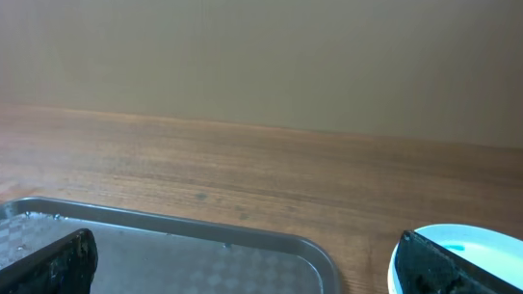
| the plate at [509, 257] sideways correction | 264 mm right |
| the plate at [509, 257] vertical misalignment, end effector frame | 175 mm down |
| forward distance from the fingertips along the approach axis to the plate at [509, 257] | 160 mm |
